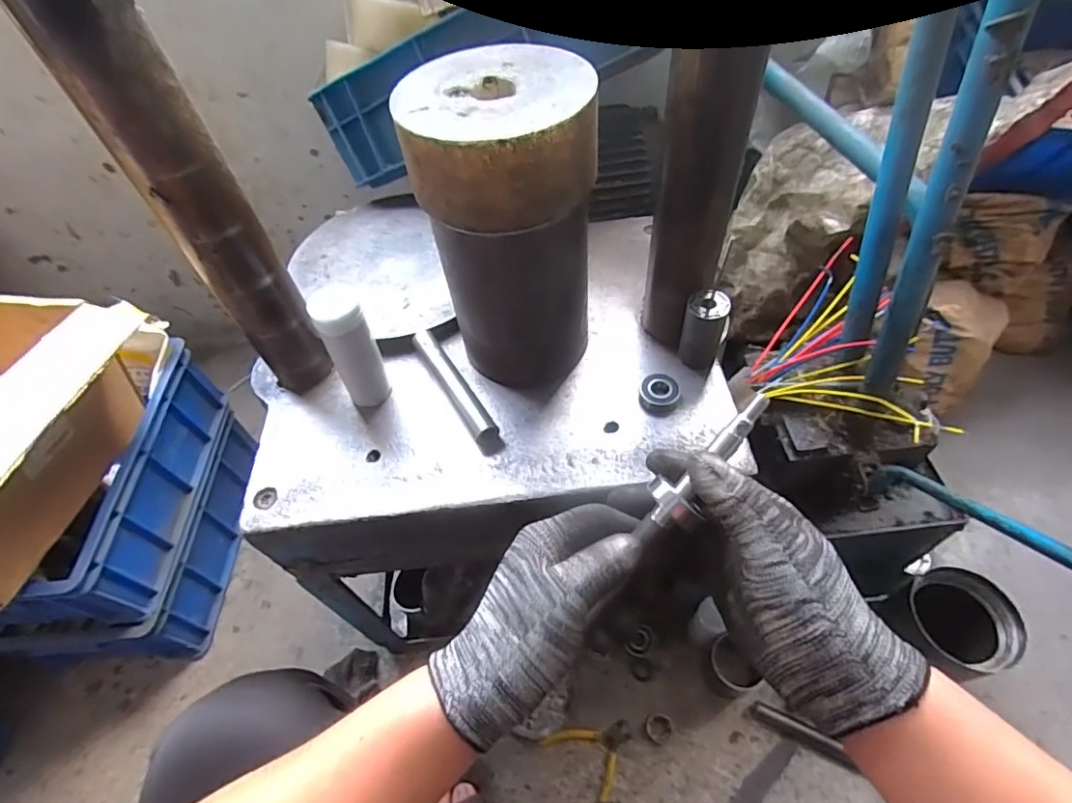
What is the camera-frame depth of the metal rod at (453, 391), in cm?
54.0
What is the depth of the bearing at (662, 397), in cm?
52.0
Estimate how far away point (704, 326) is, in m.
0.506
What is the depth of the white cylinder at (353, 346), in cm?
50.8
